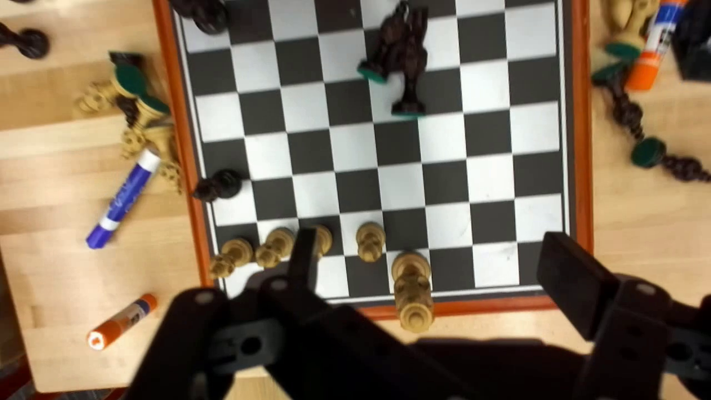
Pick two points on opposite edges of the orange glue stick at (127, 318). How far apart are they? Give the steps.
Actual size ~ 7.6 cm
Edges: (88, 346), (156, 299)
Apparent size = sqrt((156 - 88)**2 + (346 - 299)**2) = 83 px
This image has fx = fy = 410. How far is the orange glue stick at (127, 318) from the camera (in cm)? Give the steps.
Depth = focal length * actual size / apparent size = 410 * 7.6 / 83 = 37.5 cm
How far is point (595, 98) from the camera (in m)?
0.365
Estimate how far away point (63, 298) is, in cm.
43.9
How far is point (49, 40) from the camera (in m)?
0.393
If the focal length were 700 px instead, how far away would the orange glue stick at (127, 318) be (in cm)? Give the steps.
Depth = focal length * actual size / apparent size = 700 * 7.6 / 83 = 64.1 cm
